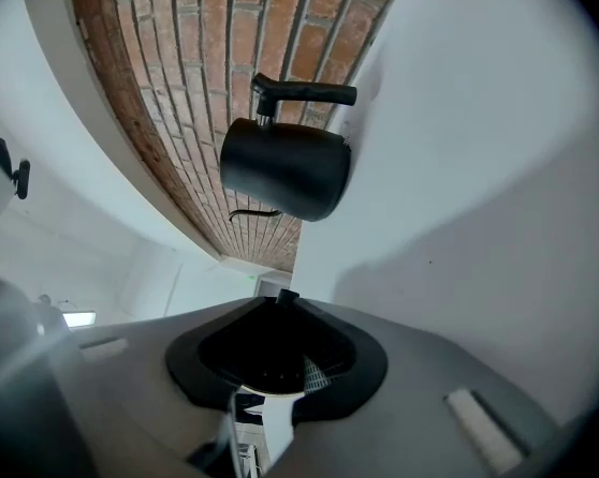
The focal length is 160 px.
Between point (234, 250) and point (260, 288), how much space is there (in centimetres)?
86.0

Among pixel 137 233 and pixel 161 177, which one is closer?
pixel 161 177

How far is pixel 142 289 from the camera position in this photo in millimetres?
2079

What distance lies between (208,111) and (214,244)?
1.841 metres

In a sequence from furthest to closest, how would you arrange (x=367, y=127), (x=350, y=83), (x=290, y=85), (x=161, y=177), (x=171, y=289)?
(x=171, y=289), (x=161, y=177), (x=350, y=83), (x=367, y=127), (x=290, y=85)

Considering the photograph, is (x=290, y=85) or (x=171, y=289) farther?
(x=171, y=289)

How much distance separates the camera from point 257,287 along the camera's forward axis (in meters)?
2.195

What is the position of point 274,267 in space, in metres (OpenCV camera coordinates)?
(-0.393, 0.453, 2.527)

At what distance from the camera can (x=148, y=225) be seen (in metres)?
1.082

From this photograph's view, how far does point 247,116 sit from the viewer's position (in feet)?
1.008

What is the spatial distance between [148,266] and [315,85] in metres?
3.482

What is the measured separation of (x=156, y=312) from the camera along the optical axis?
2.063 meters

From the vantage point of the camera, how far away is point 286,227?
2.969 ft

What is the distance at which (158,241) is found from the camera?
2.089 metres

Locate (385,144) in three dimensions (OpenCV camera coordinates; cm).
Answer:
(7.4, -7.7, 11.5)

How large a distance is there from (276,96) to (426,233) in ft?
0.605

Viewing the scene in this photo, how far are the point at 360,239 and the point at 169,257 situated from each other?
10.624ft

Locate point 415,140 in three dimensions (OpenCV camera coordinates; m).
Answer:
(0.078, -0.062, 0.084)

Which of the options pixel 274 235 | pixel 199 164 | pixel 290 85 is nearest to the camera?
pixel 290 85

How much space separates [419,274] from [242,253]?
6.777 feet

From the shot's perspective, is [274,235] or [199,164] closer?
[199,164]

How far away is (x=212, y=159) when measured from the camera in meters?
0.463

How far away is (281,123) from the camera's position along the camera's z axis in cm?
16.8
